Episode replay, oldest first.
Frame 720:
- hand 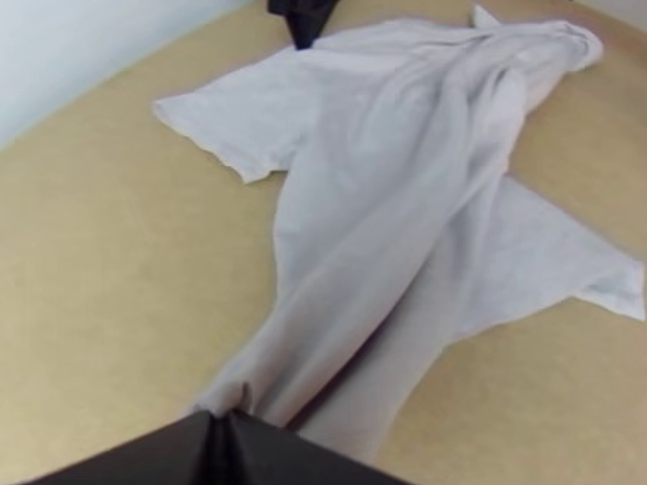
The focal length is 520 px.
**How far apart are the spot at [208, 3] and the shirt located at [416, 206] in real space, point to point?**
Approximately 51.7 cm.

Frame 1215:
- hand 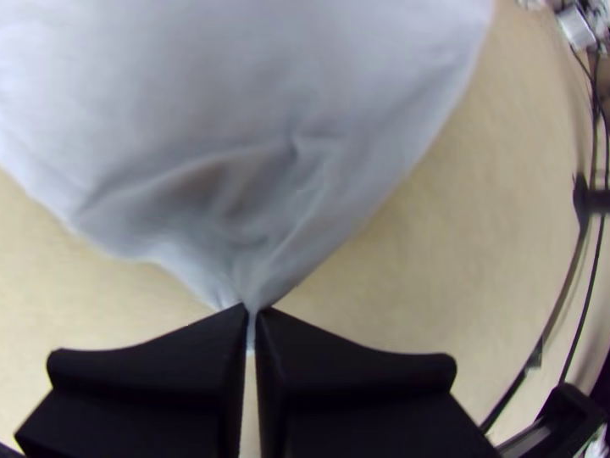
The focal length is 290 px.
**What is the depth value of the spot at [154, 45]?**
Roughly 10.9 cm from the viewpoint.

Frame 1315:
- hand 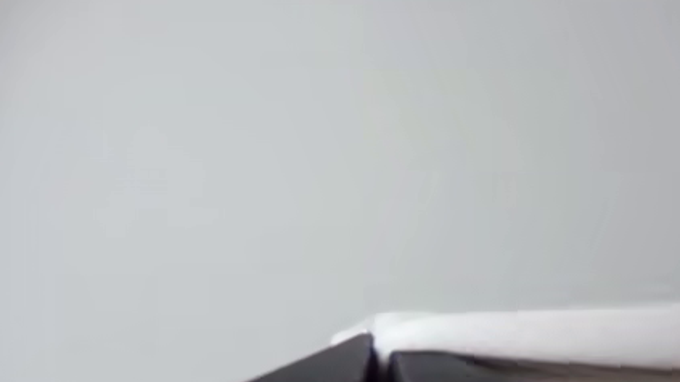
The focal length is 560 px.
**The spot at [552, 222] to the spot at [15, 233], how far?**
56.7 cm

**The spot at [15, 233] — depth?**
Looks like 55.2 cm.

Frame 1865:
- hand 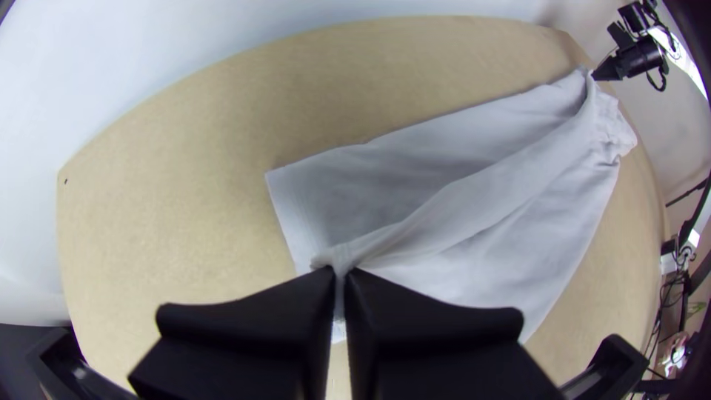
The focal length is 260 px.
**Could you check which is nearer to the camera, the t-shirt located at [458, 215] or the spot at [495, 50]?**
The t-shirt located at [458, 215] sits closer.

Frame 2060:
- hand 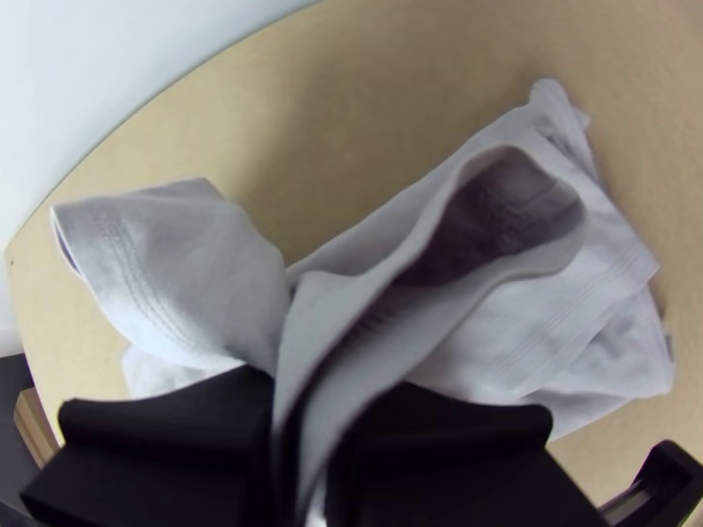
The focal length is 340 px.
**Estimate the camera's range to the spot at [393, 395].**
Around 6.7 cm.

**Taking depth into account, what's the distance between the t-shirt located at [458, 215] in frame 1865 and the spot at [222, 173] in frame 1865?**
About 17.6 cm.

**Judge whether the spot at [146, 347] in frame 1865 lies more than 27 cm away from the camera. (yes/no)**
No

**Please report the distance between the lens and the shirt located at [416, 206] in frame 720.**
That's 38.1 cm.

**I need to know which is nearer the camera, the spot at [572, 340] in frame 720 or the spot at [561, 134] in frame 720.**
It looks like the spot at [572, 340] in frame 720 is nearer.

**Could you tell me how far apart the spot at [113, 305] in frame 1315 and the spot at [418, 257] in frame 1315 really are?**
I'd say 30.6 cm.

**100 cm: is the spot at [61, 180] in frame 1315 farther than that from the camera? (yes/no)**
No

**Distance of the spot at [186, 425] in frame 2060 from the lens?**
Somewhere near 3.7 cm.

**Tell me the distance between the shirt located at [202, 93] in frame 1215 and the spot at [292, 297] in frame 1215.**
Around 10.0 cm.

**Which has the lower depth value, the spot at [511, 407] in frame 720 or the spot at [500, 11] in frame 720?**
It's the spot at [511, 407] in frame 720.

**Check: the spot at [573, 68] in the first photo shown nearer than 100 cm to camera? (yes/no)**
Yes

